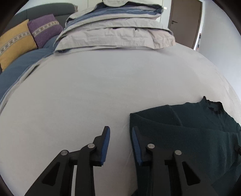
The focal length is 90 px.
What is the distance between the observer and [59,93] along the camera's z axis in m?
0.21

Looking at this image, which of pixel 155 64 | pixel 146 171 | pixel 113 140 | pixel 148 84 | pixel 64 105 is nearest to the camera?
pixel 146 171

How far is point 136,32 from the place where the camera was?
0.36 metres

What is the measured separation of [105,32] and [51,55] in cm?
38.8

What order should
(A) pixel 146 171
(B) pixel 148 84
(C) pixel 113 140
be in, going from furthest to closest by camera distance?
(B) pixel 148 84 → (C) pixel 113 140 → (A) pixel 146 171

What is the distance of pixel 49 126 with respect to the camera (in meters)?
0.15

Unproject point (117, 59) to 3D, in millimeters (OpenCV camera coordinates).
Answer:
(-9, -167, 322)

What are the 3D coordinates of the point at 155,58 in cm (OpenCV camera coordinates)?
(15.6, -19.7, 34.9)

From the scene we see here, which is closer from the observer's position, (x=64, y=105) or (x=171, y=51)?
(x=64, y=105)

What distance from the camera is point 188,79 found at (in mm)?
267

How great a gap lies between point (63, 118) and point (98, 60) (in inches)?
9.92

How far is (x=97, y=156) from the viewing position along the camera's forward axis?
0.07m

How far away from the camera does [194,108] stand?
0.18m

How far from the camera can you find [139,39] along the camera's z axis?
37.3 cm

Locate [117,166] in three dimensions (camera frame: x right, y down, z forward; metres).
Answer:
(-0.004, 0.096, 0.118)

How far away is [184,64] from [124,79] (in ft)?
1.16

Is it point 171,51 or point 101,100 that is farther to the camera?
point 171,51

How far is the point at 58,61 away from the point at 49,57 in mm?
187

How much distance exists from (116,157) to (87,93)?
155mm

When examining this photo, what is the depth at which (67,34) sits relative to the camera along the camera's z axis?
0.36 meters

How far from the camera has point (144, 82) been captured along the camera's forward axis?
240mm

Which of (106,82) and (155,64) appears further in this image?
(155,64)

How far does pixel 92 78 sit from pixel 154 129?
20.8cm
